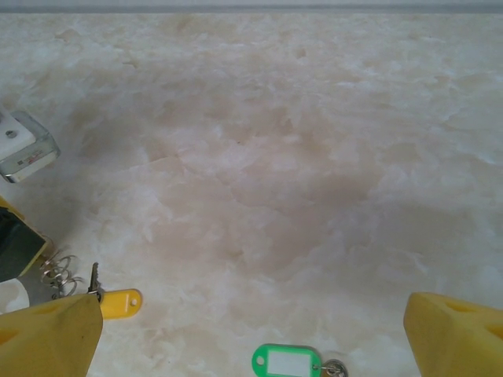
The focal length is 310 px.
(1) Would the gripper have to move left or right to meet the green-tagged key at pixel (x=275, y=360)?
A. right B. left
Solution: A. right
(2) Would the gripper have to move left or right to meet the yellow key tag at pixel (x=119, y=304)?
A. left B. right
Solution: A. left
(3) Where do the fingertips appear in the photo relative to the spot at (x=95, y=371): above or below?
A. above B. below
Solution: A. above
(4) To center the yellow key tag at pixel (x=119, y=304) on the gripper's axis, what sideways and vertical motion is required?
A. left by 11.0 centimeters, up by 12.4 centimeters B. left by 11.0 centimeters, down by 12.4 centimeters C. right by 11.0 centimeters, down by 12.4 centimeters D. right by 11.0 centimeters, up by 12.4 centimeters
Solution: B. left by 11.0 centimeters, down by 12.4 centimeters
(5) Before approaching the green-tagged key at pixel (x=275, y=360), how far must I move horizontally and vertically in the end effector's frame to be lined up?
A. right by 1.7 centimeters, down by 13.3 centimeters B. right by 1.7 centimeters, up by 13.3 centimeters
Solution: A. right by 1.7 centimeters, down by 13.3 centimeters
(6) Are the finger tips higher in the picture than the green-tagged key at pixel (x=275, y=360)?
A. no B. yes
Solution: B. yes
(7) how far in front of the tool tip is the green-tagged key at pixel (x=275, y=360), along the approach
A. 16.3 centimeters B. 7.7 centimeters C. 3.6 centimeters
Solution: B. 7.7 centimeters
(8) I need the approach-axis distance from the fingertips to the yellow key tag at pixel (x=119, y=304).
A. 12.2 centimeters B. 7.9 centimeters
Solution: A. 12.2 centimeters
